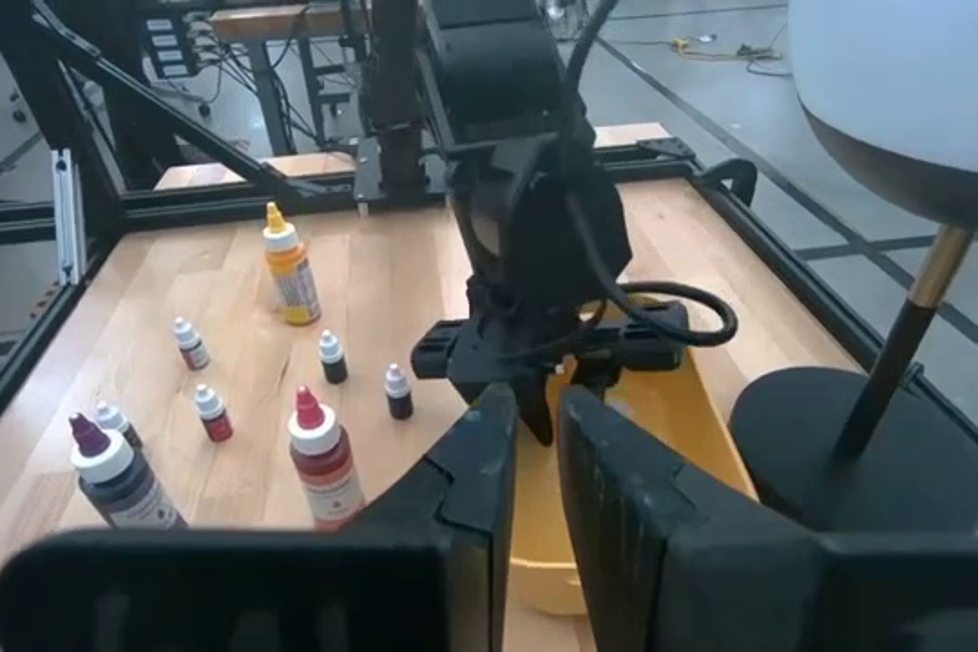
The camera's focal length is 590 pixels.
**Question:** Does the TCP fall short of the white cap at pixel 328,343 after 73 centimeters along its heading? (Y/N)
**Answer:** N.

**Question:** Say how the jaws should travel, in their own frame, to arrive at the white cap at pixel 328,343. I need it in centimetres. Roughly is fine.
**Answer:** Left 14 centimeters, then down 13 centimeters, then forward 36 centimeters.

